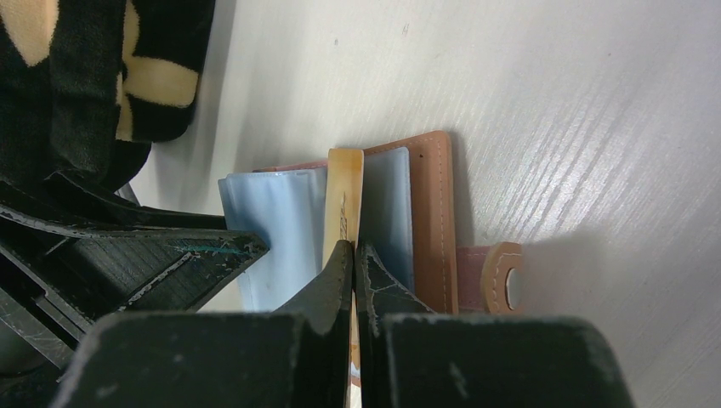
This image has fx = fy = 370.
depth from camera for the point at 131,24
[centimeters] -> 23.9 centimeters
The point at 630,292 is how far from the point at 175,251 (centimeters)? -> 17.9 centimeters
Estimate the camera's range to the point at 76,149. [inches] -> 9.8 inches
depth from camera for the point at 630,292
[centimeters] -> 9.4 centimeters
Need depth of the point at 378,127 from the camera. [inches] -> 6.2 inches
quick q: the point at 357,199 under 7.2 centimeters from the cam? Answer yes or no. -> no
